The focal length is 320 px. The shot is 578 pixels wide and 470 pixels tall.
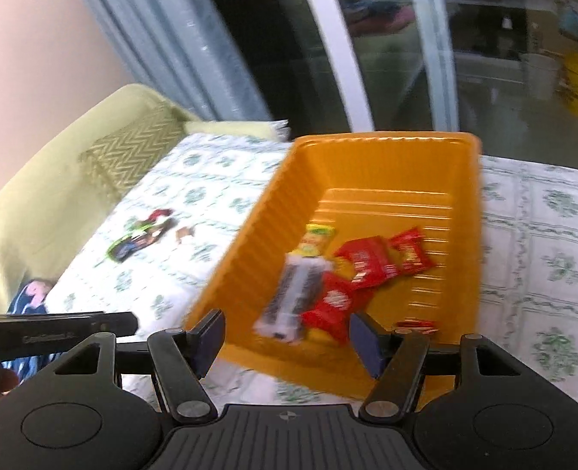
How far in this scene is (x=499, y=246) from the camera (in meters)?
0.269

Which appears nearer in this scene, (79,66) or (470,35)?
(470,35)

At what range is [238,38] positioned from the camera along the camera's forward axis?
117.5 centimetres

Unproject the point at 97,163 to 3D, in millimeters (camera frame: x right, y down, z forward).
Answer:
(-716, -268, 1030)

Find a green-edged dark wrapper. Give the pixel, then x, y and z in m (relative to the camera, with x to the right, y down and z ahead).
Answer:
[138,238], at (-0.229, 0.005, 0.451)

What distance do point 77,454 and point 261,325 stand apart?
260 millimetres

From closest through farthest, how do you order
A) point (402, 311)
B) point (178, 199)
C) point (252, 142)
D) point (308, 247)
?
point (402, 311)
point (308, 247)
point (178, 199)
point (252, 142)

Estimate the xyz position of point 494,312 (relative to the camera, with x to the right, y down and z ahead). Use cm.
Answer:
(17.7, 6.5, 23.0)

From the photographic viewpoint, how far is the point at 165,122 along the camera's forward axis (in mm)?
1156

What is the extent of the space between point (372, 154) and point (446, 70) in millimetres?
764

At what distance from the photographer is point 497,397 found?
53 millimetres

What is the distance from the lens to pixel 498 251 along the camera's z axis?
0.266 m

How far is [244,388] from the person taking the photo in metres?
0.266

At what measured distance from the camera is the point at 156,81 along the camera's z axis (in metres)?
1.252

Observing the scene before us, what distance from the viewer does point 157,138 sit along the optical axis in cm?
111.7

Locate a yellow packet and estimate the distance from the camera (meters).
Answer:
(318,237), 0.347 meters

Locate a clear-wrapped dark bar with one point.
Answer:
(292, 291)

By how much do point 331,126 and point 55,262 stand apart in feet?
4.513

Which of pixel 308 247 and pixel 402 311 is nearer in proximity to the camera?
pixel 402 311

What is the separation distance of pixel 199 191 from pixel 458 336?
1.462ft

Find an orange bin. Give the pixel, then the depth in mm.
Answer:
[270, 209], 335 mm
